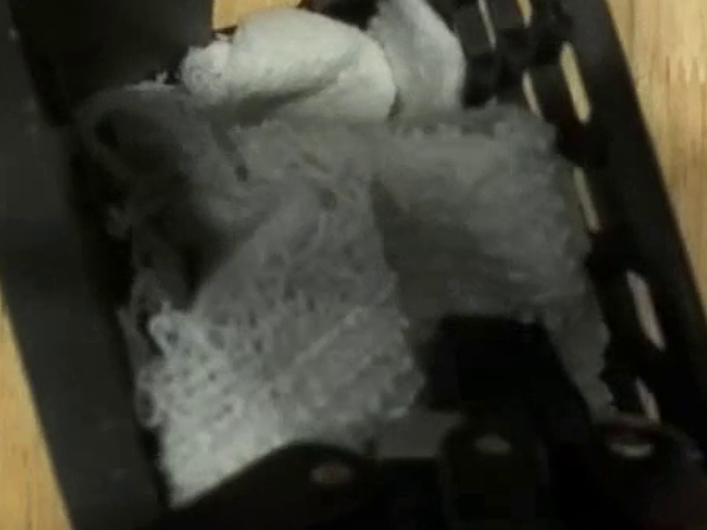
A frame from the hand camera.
What's the depth of pixel (x=671, y=104) in this frame?
1. 0.391 metres
2. 0.135 metres
3. 0.193 metres
4. 0.274 metres
4
Need the closer of pixel (x=422, y=456) and pixel (x=679, y=71) to the camera.
1. pixel (x=679, y=71)
2. pixel (x=422, y=456)
2
Could you check if pixel (x=224, y=445) is closer to the camera than 0.3 metres?
1. No
2. Yes
2
Checking: how far is pixel (x=207, y=526) from my camera right now?
1. 0.110 metres
2. 0.168 metres
3. 0.257 metres
1
Quick one: pixel (x=687, y=529) or pixel (x=3, y=167), which is farther out from the camera?
1. pixel (x=687, y=529)
2. pixel (x=3, y=167)
2
What is the true 3D distance from pixel (x=671, y=104) to pixel (x=422, y=456)?
1. 0.118 metres
2. 0.249 metres
3. 0.081 metres
4. 0.171 metres
4
